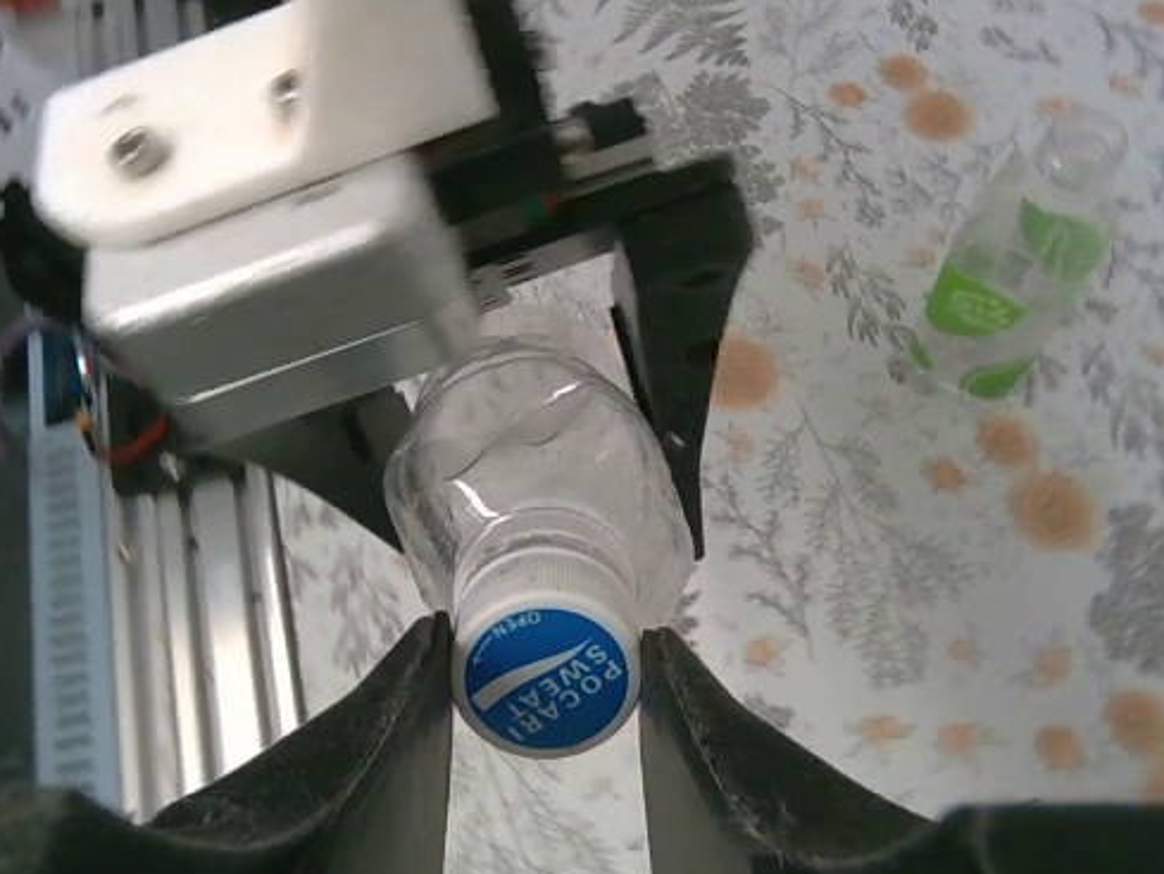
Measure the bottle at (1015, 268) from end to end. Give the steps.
Physical size ≈ 13.8 cm
Endpoints: (938, 380), (1117, 122)
Size in pixels = √((1117 - 938)² + (380 - 122)²) = 314 px
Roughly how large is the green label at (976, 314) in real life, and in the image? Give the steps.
Physical size ≈ 3.5 cm
Endpoints: (934, 290), (1002, 330)
Size in pixels = √((1002 - 934)² + (330 - 290)²) = 79 px
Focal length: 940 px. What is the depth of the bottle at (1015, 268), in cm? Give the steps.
Depth = focal length × physical size / size in pixels = 940 × 13.8 / 314 = 41.3 cm
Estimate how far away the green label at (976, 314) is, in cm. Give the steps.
Depth = focal length × physical size / size in pixels = 940 × 3.5 / 79 = 41.6 cm
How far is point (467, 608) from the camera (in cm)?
14.2
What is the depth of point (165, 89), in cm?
11.3
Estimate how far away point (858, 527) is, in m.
0.465
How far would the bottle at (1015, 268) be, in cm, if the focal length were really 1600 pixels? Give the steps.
Depth = focal length × physical size / size in pixels = 1600 × 13.8 / 314 = 70.3 cm
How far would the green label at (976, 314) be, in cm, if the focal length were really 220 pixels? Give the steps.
Depth = focal length × physical size / size in pixels = 220 × 3.5 / 79 = 9.7 cm
